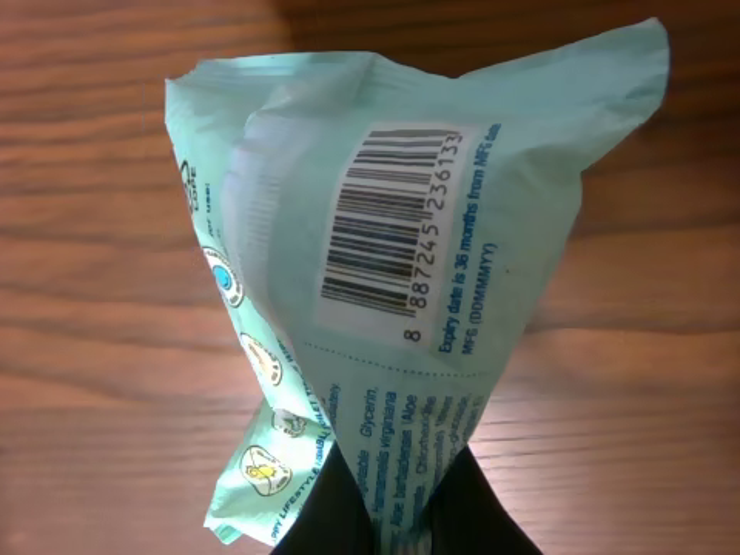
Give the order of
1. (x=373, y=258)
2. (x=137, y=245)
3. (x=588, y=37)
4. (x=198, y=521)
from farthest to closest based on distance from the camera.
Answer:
(x=198, y=521) → (x=137, y=245) → (x=588, y=37) → (x=373, y=258)

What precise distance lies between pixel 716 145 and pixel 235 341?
145 millimetres

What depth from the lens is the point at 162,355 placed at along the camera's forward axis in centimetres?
16.1

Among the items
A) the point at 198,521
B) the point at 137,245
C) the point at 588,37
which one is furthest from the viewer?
the point at 198,521

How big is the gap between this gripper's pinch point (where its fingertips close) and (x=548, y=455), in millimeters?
80

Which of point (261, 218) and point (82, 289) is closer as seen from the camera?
point (261, 218)

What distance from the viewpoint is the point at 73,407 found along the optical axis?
170mm

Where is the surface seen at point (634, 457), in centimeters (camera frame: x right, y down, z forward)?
(8.1, 5.5, 14.9)

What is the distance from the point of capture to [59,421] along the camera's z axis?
17.2cm

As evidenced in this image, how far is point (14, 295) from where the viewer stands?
0.162 metres

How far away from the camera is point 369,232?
76mm

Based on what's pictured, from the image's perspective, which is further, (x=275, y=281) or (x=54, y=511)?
(x=54, y=511)

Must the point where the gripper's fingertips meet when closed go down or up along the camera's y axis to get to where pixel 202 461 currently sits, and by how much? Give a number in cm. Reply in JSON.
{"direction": "down", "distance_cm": 2.7}

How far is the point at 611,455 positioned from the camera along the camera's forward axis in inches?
5.91

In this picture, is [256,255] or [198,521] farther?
[198,521]

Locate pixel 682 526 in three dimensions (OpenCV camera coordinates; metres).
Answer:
(0.098, 0.078, 0.153)

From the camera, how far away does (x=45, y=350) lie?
0.166 m

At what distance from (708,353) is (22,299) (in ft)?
0.686

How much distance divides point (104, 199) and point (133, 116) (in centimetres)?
2.6

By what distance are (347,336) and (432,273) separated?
0.053 ft

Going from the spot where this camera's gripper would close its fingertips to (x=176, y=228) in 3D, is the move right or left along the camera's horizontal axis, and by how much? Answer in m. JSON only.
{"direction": "left", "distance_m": 0.060}

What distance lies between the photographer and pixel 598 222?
0.133m

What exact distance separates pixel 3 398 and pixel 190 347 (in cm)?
7.2

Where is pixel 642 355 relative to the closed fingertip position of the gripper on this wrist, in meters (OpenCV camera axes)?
(0.075, -0.012, 0.046)

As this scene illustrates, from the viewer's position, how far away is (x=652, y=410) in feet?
0.475

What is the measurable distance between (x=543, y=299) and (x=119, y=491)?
0.157 m

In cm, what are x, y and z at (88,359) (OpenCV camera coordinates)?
(-9.1, 2.7, 16.4)
